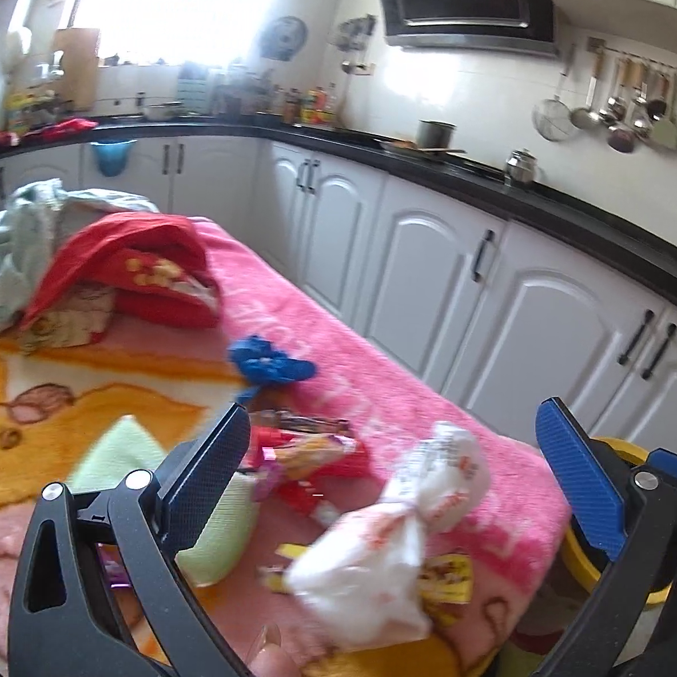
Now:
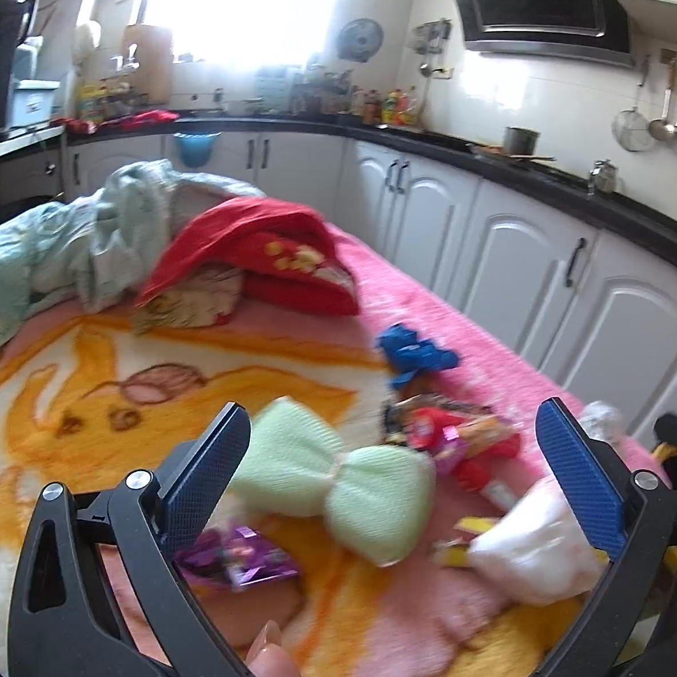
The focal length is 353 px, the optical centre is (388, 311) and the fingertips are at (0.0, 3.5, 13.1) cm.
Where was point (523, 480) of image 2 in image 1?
[354, 506]
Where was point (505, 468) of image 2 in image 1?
[346, 490]
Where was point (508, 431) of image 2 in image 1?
[339, 452]
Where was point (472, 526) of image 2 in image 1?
[292, 553]
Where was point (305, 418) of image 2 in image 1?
[140, 436]
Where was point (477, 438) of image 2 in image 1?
[297, 461]
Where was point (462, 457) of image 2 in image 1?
[282, 480]
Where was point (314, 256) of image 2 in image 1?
[172, 270]
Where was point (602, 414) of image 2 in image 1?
[448, 435]
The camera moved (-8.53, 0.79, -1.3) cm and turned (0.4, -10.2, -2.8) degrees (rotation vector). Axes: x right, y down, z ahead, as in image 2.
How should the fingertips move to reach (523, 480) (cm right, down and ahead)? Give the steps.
Same point in image 1: (354, 506)
Lens distortion: too large to triangulate
Depth ≈ 25.2 cm
Right of the camera ≈ 11.2 cm
Down from the camera ≈ 14.0 cm
Offset = (right, down, depth) - fingertips = (11.2, 14.0, 25.2) - (0.0, 3.5, 13.1) = (11.2, 10.5, 12.1) cm
If I closed now, would that point be between the fingertips? no
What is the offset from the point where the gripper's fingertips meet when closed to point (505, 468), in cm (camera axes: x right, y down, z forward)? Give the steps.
Same point in image 1: (346, 490)
Lens distortion: too large to triangulate
Depth ≈ 26.2 cm
Right of the camera ≈ 9.8 cm
Down from the camera ≈ 13.1 cm
Offset = (right, down, depth) - fingertips = (9.8, 13.1, 26.2) - (0.0, 3.5, 13.1) = (9.8, 9.6, 13.1) cm
If I closed now, would that point be between the fingertips? no
